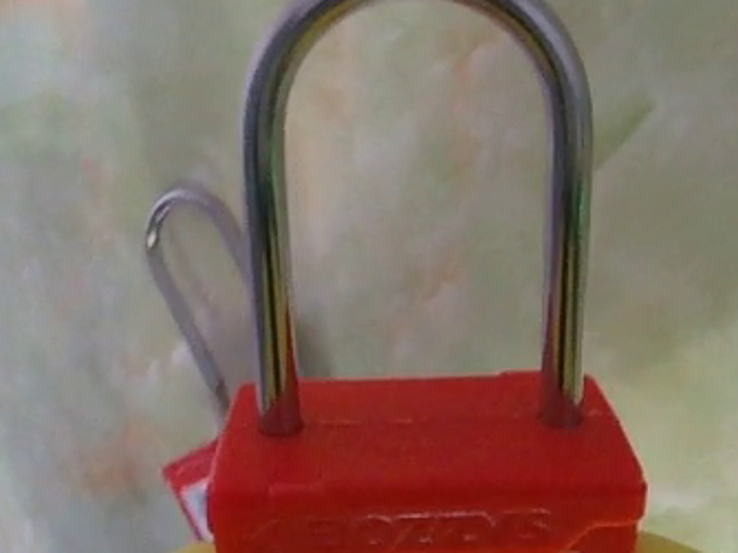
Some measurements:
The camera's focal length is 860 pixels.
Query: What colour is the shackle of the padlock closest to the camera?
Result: Shiny silver
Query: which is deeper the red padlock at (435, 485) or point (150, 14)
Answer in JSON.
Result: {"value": "point (150, 14)"}
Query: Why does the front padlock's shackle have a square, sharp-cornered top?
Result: It doesn't; the shackle is a rounded U shape.
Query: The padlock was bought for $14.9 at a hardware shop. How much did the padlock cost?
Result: The padlock cost $14.9.
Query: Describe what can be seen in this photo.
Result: A padlock with a red body fills much of the view, with raised lettering on its side. Behind it to the left is another padlock-like item, partly hidden. The background is a mottled surface in pale green, cream and pinkish tones.
